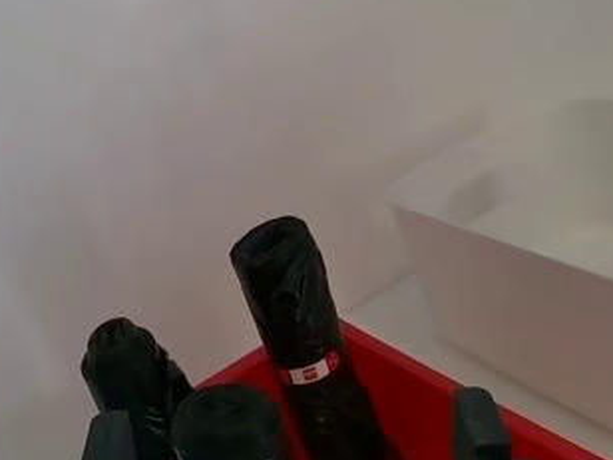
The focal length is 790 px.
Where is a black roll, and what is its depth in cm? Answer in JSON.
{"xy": [277, 259], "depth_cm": 39.4}
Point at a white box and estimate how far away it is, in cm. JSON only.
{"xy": [604, 303], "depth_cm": 38.8}
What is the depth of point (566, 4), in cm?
70.4
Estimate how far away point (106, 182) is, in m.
0.517
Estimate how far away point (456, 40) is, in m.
0.647
